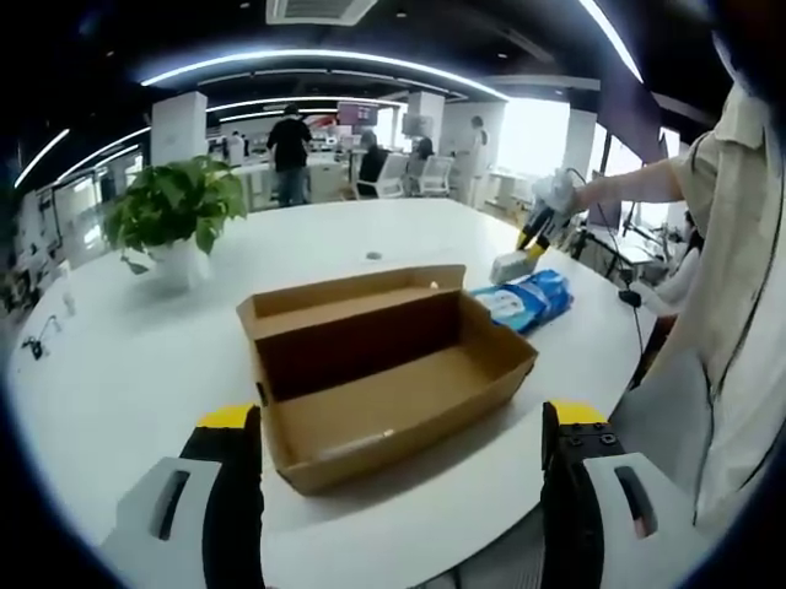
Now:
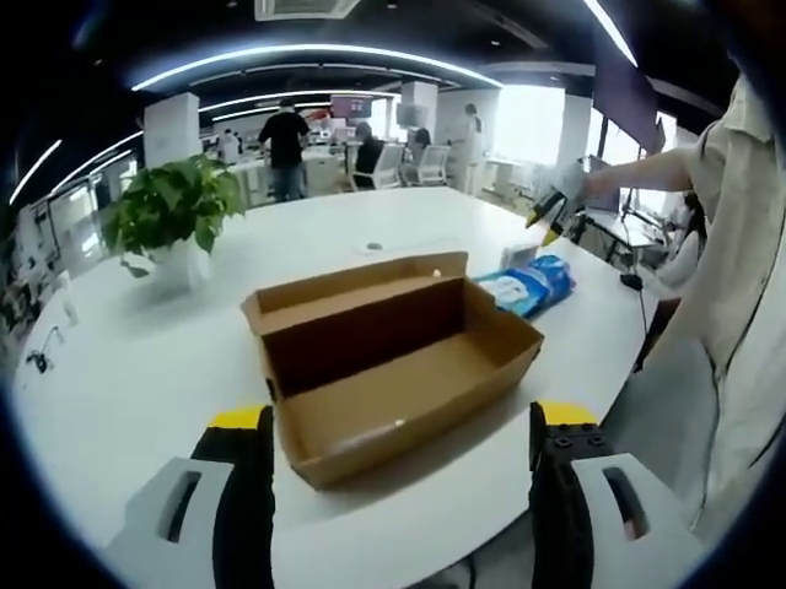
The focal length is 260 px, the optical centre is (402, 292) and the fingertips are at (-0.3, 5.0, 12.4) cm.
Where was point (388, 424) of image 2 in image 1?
[377, 434]
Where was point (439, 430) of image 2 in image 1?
[430, 440]
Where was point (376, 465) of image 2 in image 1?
[366, 473]
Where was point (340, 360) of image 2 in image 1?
[334, 367]
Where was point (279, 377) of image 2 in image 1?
[271, 381]
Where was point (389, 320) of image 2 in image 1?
[384, 331]
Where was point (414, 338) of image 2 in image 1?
[409, 348]
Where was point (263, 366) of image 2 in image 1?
[255, 370]
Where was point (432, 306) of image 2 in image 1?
[428, 317]
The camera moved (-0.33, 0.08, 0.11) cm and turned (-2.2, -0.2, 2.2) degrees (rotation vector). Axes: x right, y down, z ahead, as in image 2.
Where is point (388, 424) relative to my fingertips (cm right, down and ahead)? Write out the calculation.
Match in image 1: (377, 434)
Lens distortion: too large to triangulate
Depth by eye ≈ 26.6 cm
Right of the camera ≈ -1.6 cm
Down from the camera ≈ 14.9 cm
From the fingertips = (right, down, depth) − fingertips = (-1.6, 14.9, 26.6) − (-0.3, 5.0, 12.4) = (-1.3, 9.9, 14.2) cm
Between the fingers? no
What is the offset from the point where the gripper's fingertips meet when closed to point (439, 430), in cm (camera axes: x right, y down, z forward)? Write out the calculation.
Match in image 1: (430, 440)
Lens distortion: too large to triangulate
Depth by eye ≈ 24.1 cm
Right of the camera ≈ 3.8 cm
Down from the camera ≈ 14.3 cm
From the fingertips = (right, down, depth) − fingertips = (3.8, 14.3, 24.1) − (-0.3, 5.0, 12.4) = (4.1, 9.3, 11.7) cm
Between the fingers? no
